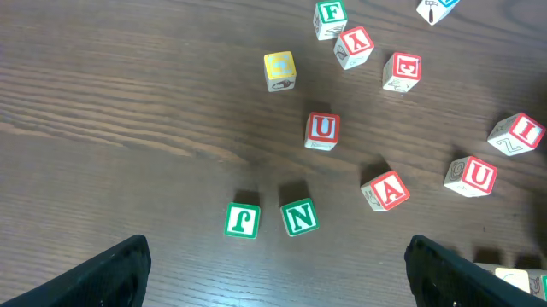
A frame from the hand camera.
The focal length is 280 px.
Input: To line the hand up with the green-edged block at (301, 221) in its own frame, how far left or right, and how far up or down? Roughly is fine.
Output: 2 centimeters to the right, 10 centimeters down
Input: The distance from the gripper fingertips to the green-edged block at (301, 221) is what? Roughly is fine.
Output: 16 centimeters
